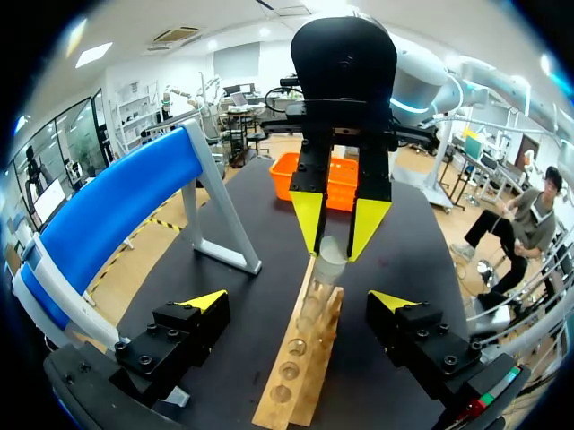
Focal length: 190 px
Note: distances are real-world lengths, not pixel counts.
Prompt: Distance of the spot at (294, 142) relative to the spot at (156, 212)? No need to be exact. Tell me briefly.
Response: That's roughly 98 inches.

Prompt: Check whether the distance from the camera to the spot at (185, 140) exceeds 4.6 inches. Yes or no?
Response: yes

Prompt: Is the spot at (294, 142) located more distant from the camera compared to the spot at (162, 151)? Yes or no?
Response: yes

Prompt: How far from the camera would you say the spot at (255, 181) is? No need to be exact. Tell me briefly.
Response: Estimated at 23 inches.

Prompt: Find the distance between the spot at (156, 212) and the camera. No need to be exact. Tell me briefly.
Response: Looks like 67 inches.

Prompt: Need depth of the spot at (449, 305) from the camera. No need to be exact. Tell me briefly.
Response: Estimated at 11 inches.

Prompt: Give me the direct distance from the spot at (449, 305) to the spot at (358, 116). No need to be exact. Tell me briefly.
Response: It comes to 16 inches.

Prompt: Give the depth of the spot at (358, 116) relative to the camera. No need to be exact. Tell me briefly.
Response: About 5 inches from the camera.

